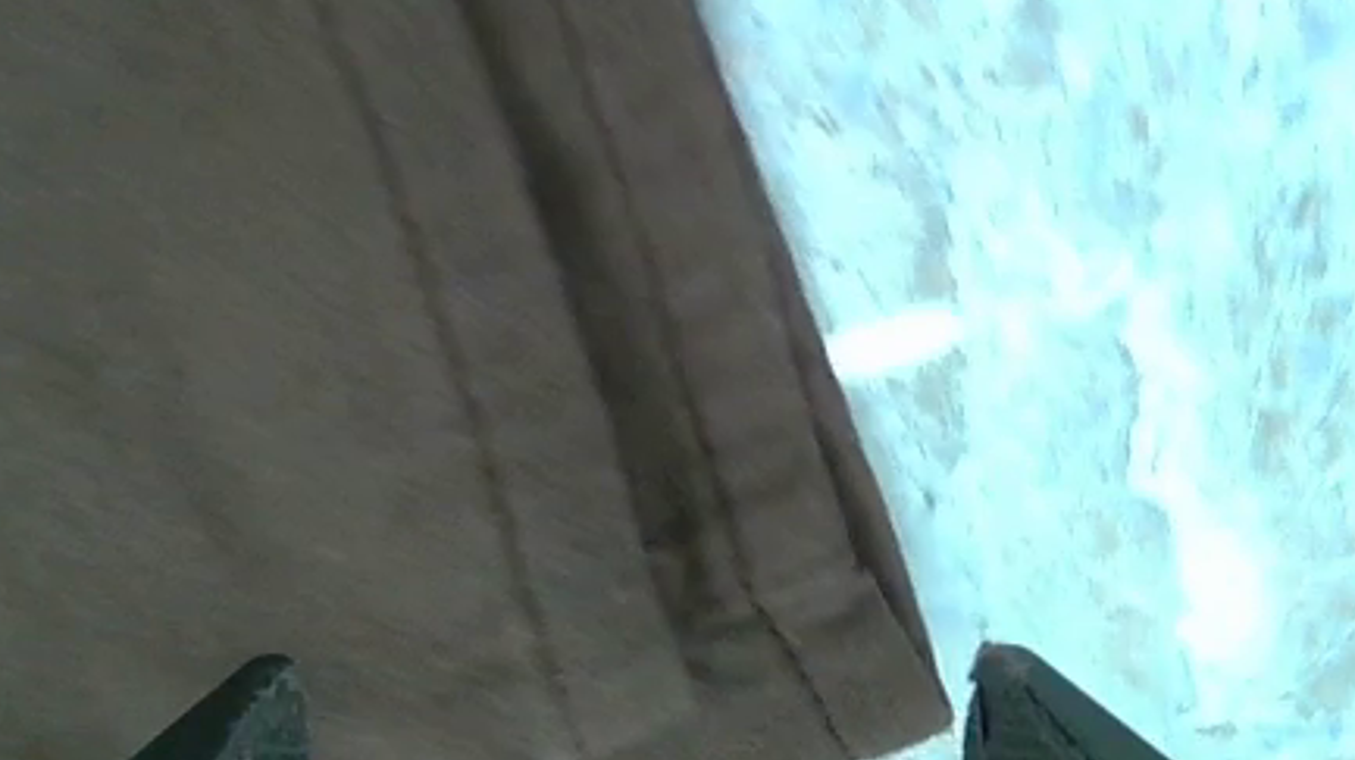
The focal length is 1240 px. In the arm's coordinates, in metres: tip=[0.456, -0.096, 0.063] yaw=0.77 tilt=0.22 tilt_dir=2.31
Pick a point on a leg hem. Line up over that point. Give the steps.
Leg hem: pixel (758, 673)
Spot straight below the gripper: (629, 463)
Offset right in the picture ≈ 0.017 m
Offset up in the picture ≈ -0.029 m
Picture right, in the arm's axes = (cos(yaw), sin(yaw)) = (cos(0.77), sin(0.77)) = (0.718, 0.696)
Picture up, in the arm's axes = (-sin(yaw), cos(yaw)) = (-0.696, 0.718)
Move = offset right * picture right + offset up * picture up = 0.017 * (0.718, 0.696) + (-0.029) * (-0.696, 0.718) = (0.032, -0.009) m
Target = tip + move = (0.456, -0.096) + (0.032, -0.009) = (0.488, -0.105) m
Length of the move = sqrt(0.032^2 + (-0.009)^2) = 0.033 m
Lined up already (within 0.02 m)? 0.033 >= 0.02, so no
